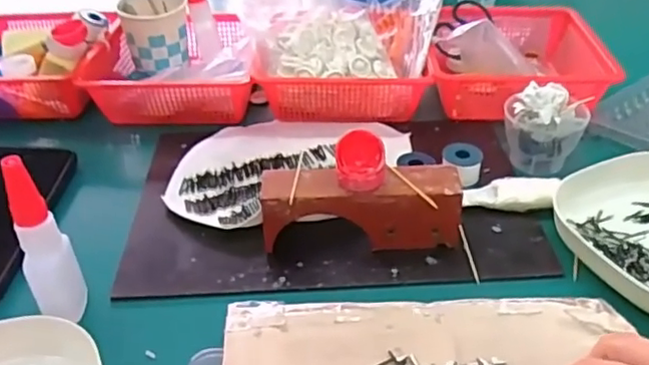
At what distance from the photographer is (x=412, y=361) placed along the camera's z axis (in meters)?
0.330

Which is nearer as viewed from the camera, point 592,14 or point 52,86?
point 52,86

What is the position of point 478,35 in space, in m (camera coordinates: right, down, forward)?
(0.135, -0.129, 0.538)

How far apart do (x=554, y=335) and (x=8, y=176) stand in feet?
1.014

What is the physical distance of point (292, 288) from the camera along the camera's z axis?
1.316 feet

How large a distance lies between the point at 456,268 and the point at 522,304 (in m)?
0.062

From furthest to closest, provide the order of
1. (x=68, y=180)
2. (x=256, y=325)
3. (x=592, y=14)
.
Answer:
(x=592, y=14) → (x=68, y=180) → (x=256, y=325)

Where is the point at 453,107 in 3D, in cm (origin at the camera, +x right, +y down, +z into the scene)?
(11.6, -6.7, 55.4)

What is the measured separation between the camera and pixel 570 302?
14.19 inches

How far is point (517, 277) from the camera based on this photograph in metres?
0.409

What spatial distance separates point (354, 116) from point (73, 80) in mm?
250

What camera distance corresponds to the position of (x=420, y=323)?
0.353m

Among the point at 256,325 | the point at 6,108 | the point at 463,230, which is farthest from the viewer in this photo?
the point at 6,108

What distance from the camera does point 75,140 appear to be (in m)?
0.600

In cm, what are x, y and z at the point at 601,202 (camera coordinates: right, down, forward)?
(20.8, 1.5, 46.1)

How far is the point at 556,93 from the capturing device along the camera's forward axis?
478 mm

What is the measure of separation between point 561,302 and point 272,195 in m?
0.188

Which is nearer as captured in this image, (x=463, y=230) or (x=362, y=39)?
(x=463, y=230)

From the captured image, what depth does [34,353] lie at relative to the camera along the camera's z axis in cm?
34.7

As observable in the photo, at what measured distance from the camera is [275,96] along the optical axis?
1.779 ft

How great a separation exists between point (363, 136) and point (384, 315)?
4.60 inches

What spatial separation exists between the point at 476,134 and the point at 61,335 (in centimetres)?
36.9

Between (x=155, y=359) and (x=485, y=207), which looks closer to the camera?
(x=155, y=359)
